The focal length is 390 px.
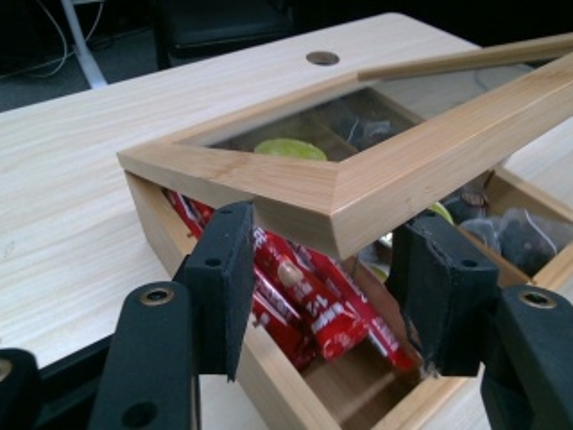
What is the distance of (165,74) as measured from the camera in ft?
1.698

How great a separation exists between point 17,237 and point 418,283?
0.341 meters

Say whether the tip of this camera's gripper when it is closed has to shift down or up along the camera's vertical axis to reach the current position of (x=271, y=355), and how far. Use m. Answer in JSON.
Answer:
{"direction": "down", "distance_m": 0.057}

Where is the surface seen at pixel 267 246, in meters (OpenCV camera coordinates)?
(-0.010, 0.018, 0.218)

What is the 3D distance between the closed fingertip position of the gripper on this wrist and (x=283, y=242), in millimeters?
110

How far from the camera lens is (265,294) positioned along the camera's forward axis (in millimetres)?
210

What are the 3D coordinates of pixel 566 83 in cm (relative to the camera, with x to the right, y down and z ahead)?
(10.0, -4.7, 13.5)

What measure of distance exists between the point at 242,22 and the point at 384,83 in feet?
3.351

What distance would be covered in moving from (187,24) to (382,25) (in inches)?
28.43

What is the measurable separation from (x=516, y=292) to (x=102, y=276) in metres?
0.291

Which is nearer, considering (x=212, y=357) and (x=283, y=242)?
(x=212, y=357)

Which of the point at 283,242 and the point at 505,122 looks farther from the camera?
the point at 283,242

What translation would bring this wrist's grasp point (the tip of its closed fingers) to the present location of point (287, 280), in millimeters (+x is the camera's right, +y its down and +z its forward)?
(-11, 27, 91)

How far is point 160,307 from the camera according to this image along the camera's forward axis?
0.066m

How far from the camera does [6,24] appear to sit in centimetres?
149.0

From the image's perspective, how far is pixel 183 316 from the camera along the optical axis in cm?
6.4

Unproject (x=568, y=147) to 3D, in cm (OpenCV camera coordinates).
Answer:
(31.9, -7.6, 43.1)

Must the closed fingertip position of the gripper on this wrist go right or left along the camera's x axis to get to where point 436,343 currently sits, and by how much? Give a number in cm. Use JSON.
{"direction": "right", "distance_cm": 1.8}

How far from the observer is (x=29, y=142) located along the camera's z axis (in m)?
0.404

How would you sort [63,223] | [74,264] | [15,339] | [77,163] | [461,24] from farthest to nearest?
[461,24] > [77,163] > [63,223] > [74,264] > [15,339]

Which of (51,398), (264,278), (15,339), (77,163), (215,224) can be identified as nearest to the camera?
(51,398)

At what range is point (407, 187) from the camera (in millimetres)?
87

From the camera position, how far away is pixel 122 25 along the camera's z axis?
2.139 metres

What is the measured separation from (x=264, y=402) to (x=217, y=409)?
0.148 ft

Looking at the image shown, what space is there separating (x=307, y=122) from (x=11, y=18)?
172.5 centimetres

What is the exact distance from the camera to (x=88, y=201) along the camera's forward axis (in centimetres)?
34.9

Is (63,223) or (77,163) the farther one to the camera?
(77,163)
